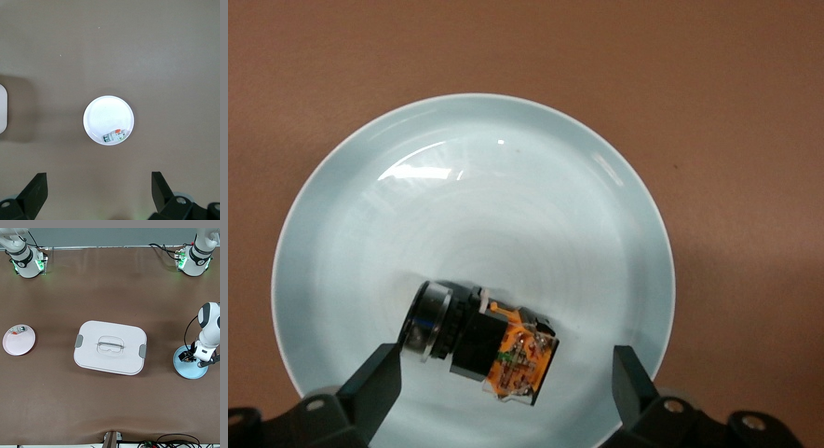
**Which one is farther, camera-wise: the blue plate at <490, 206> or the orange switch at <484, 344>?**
blue plate

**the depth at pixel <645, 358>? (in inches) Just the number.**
7.1

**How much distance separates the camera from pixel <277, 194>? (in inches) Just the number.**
7.0

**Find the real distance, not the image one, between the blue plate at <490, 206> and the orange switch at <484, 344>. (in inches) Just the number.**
2.6

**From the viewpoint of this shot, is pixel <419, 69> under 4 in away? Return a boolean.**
false

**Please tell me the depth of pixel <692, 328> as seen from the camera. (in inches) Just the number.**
7.8

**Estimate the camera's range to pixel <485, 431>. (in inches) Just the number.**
7.4

